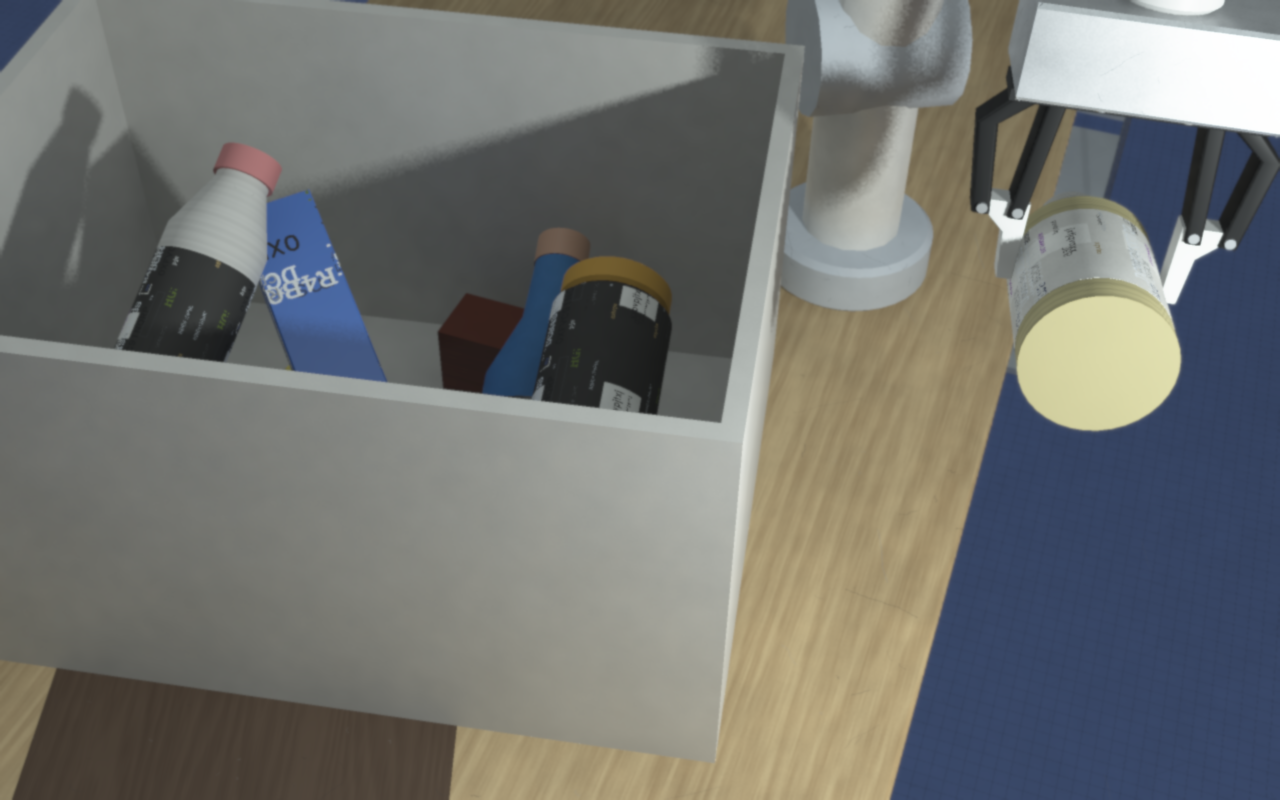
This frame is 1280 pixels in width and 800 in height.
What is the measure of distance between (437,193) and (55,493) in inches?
12.12

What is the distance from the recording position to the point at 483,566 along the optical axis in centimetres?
67.9

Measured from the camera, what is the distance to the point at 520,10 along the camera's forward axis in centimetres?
127.3

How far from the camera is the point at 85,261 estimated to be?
88.1 centimetres

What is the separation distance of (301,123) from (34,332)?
0.188 metres

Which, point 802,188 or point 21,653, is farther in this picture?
point 802,188

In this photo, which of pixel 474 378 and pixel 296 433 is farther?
pixel 474 378

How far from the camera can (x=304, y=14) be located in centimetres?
84.2

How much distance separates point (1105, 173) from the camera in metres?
2.252

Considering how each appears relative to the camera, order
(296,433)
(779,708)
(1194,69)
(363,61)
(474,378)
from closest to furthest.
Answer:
(1194,69)
(296,433)
(779,708)
(363,61)
(474,378)

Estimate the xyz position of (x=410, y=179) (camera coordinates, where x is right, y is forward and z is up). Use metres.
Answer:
(-0.134, 0.907, 0.129)

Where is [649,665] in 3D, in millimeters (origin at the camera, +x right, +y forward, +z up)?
(4, 708, -121)

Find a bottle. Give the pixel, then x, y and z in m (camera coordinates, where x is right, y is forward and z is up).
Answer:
[1090,315], at (0.177, 0.610, 0.033)

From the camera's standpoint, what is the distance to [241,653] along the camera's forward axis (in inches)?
29.65

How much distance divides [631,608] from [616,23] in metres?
0.702

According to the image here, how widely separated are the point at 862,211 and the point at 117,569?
0.497 meters

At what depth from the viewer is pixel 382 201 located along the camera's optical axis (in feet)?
3.023

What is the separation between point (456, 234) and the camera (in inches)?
36.60
